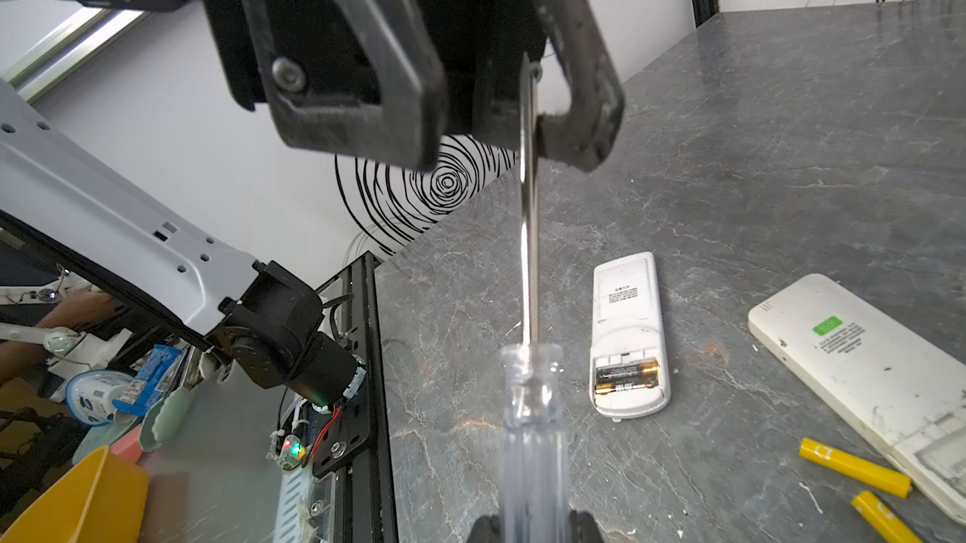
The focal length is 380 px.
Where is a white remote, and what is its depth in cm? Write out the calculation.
Pixel: (629, 364)
Endpoints: (591, 341), (663, 332)
Size in the image = √((663 - 591)² + (341 - 332)²) = 73 px
Real size ≈ 5.4 cm
Depth = focal length · real size / size in the image = 380 · 5.4 / 73 = 28.1 cm
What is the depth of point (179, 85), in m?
0.499
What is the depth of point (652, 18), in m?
0.667
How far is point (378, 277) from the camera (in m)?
0.607
